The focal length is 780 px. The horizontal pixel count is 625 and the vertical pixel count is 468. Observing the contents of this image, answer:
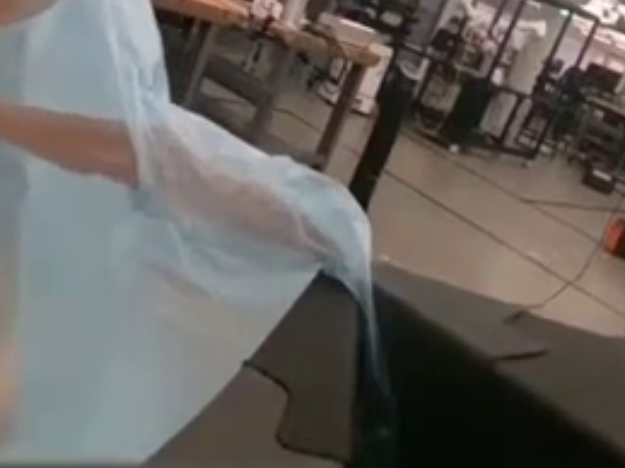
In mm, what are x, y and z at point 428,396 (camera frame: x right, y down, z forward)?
(10, 14, 71)

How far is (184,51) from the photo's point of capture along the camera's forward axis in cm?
347.3

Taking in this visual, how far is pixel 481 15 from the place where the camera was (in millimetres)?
5917

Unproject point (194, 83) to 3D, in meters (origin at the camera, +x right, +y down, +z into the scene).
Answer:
(-0.547, -0.696, 3.527)

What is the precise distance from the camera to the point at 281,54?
368.2 centimetres

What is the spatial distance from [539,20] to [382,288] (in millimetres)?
6158

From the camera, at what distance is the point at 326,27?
3.748 m

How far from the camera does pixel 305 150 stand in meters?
4.209

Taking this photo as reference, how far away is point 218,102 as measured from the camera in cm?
390.5

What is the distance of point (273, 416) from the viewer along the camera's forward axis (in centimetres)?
6.7

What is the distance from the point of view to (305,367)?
0.076 metres

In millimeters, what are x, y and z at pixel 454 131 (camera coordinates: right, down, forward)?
(1111, -815, 6146)

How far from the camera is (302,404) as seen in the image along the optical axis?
0.228 ft

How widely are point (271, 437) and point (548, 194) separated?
6.101m
